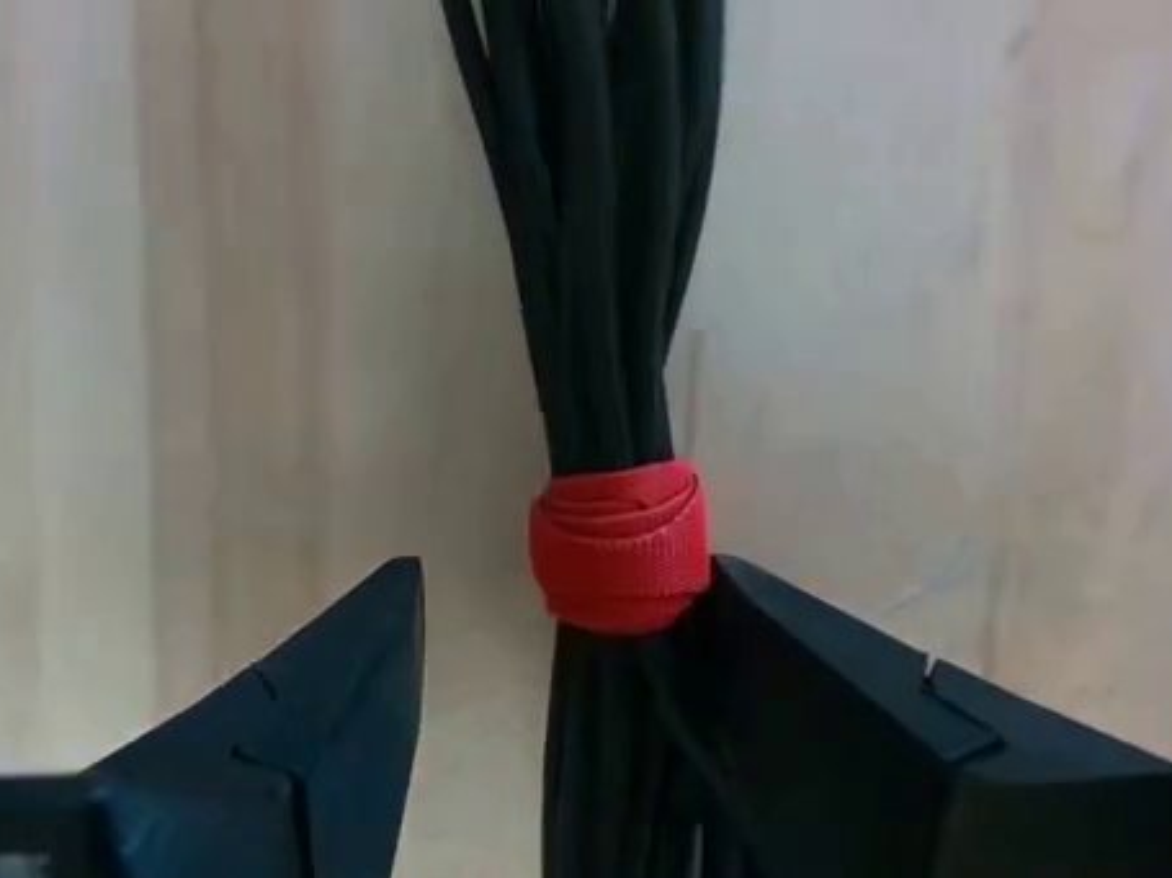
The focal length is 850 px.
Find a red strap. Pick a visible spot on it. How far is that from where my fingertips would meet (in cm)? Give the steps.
Where the fingertips would meet: at (584, 603), depth: about 10.9 cm
Red strap: at (619, 544), depth: about 10.0 cm
Ahead = object depth - fingertip depth = 10.0 - 10.9 = -0.9 cm
Right of the fingertips: about 0.3 cm
Down from the fingertips: about -0.8 cm
Distance = sqrt(ahead^2 + right^2 + down^2) = sqrt((-0.9)^2 + 0.3^2 + (-0.8)^2) = 1.2 cm
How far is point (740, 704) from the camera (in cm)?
10.2
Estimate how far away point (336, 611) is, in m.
0.088
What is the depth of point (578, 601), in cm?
10.4
